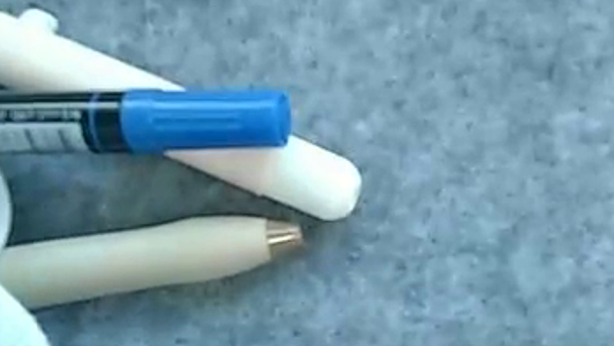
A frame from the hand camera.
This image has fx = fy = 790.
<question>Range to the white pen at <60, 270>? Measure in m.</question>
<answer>0.133 metres.</answer>
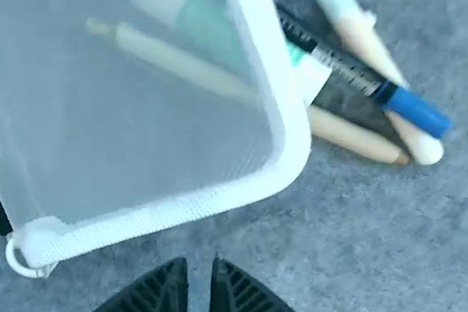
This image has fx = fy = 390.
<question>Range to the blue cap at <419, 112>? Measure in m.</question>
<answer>0.150 metres.</answer>
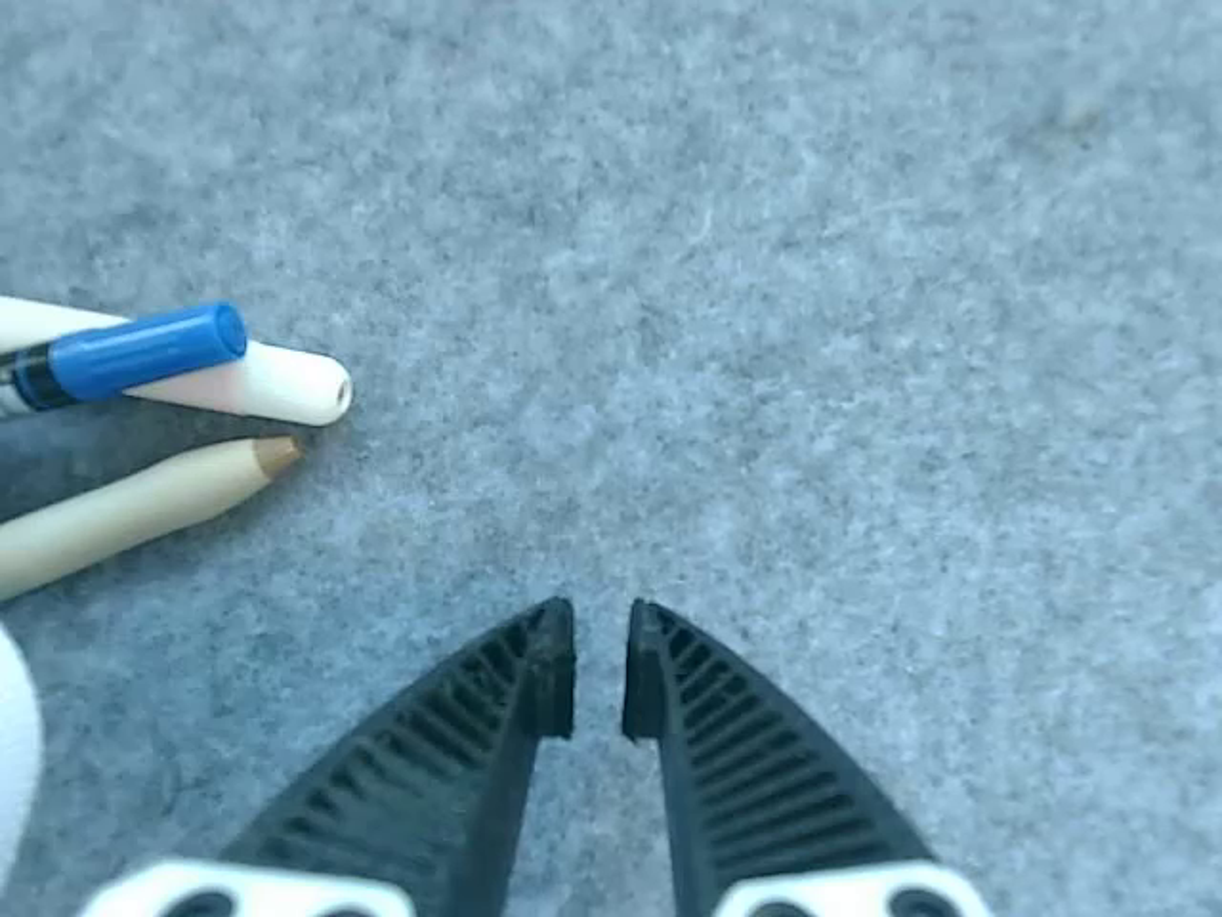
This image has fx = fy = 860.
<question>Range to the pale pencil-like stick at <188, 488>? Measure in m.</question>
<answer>0.132 metres.</answer>
